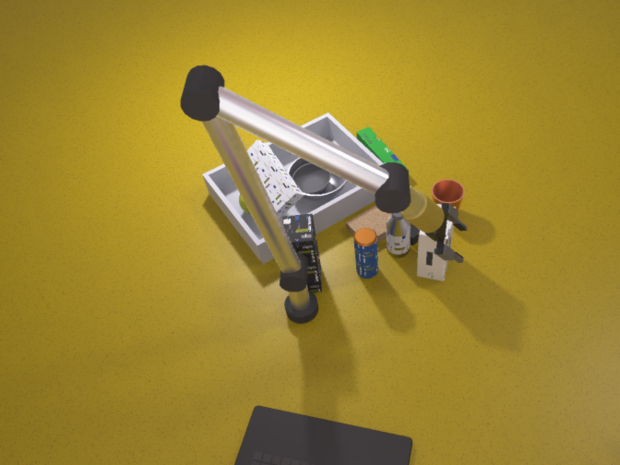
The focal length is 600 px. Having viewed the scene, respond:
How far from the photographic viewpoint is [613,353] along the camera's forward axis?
1235 mm

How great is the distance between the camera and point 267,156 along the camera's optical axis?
149.5 cm

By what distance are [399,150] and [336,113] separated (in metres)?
0.255

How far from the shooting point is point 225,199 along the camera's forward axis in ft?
5.056

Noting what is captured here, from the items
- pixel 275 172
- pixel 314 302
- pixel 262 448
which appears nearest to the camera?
pixel 262 448

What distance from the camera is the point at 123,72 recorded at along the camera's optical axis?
81.74 inches

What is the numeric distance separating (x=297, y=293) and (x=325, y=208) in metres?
0.274

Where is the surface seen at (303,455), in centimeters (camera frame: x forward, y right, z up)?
(117.0, -1.3, -43.2)

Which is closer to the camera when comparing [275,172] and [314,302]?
[314,302]

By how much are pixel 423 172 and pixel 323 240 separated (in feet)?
1.151

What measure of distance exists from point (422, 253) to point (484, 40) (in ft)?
3.293

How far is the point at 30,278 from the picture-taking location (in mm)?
1546

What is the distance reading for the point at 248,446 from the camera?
1.195m

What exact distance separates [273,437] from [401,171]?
598mm

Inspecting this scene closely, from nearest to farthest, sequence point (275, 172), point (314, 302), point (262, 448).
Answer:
1. point (262, 448)
2. point (314, 302)
3. point (275, 172)

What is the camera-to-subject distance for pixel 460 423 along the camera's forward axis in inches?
46.57

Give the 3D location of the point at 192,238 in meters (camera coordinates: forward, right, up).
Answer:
(1.571, -0.302, -0.015)

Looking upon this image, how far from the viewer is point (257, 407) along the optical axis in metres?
1.244

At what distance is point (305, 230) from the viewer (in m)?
1.290

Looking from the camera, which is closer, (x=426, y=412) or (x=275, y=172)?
(x=426, y=412)

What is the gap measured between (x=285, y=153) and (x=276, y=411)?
757mm

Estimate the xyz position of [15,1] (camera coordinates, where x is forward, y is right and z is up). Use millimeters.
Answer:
(2463, -1165, 916)
